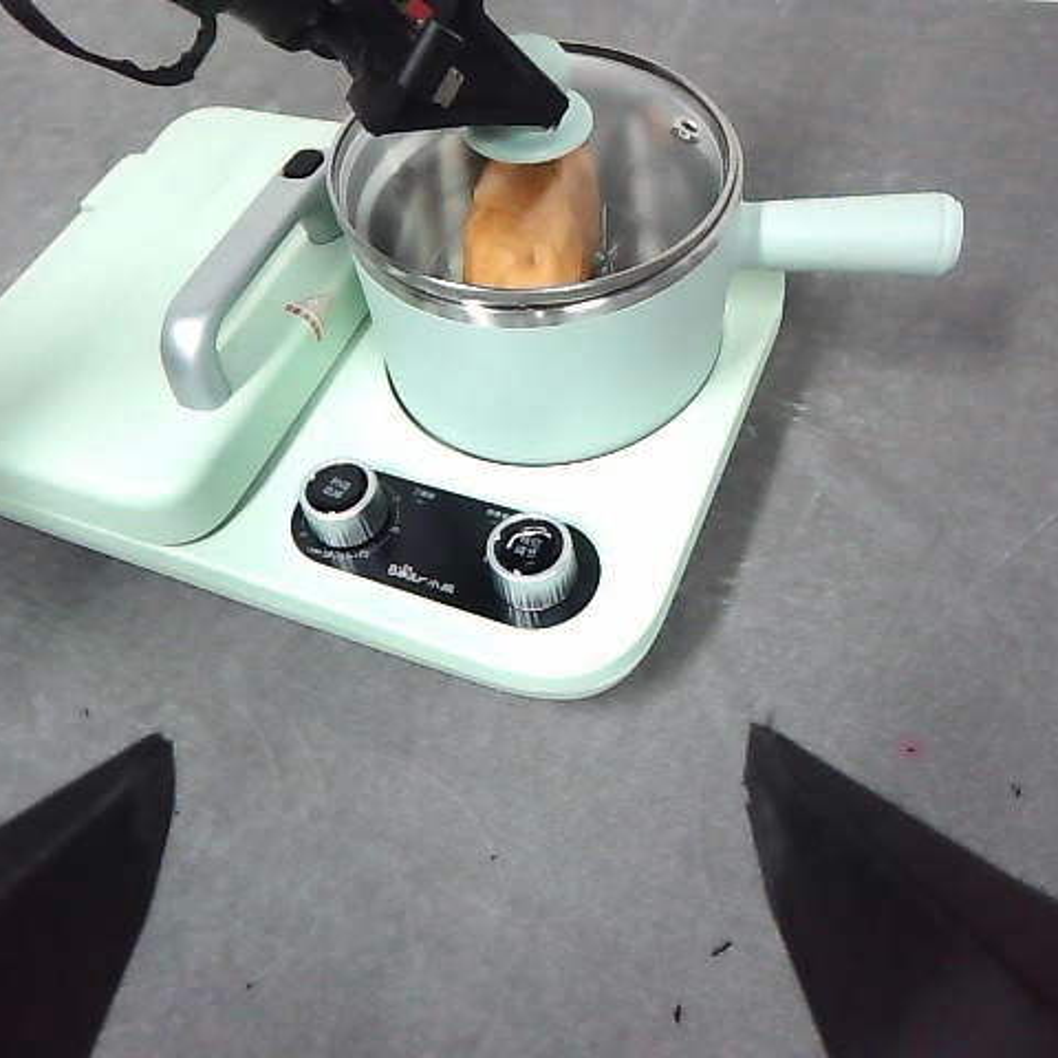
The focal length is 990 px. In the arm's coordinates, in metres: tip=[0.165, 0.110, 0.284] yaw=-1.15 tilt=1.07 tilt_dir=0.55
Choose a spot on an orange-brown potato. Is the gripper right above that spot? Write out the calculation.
Orange-brown potato: pixel (536, 219)
Where the gripper would land: below the picture
Offset right in the picture ≈ 0.003 m
Offset up in the picture ≈ 0.279 m
Picture right, in the arm's axes = (cos(yaw), sin(yaw)) = (cos(-1.15), sin(-1.15)) = (0.408, -0.913)
Picture up, in the arm's axes = (-sin(yaw), cos(yaw)) = (0.913, 0.408)
Move = offset right × picture right + offset up × picture up = 0.003 × (0.408, -0.913) + 0.279 × (0.913, 0.408) = (0.256, 0.111) m
New position = tip + move = (0.165, 0.110) + (0.256, 0.111) = (0.421, 0.221) m
Distance to move = √(0.256² + 0.111²) = 0.279 m
Lined up (within 0.02 m)? 0.279 ≥ 0.02, so no
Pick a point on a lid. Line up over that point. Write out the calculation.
Lid: pixel (664, 144)
Where the gripper would land: below the picture
Offset right in the picture ≈ 0.056 m
Offset up in the picture ≈ 0.316 m
Picture right, in the arm's axes = (cos(yaw), sin(yaw)) = (cos(-1.15), sin(-1.15)) = (0.408, -0.913)
Picture up, in the arm's axes = (-sin(yaw), cos(yaw)) = (0.913, 0.408)
Move = offset right × picture right + offset up × picture up = 0.056 × (0.408, -0.913) + 0.316 × (0.913, 0.408) = (0.311, 0.078) m
New position = tip + move = (0.165, 0.110) + (0.311, 0.078) = (0.476, 0.188) m
Distance to move = √(0.311² + 0.078²) = 0.321 m
Already lined up (within 0.02 m)? 0.321 ≥ 0.02, so no
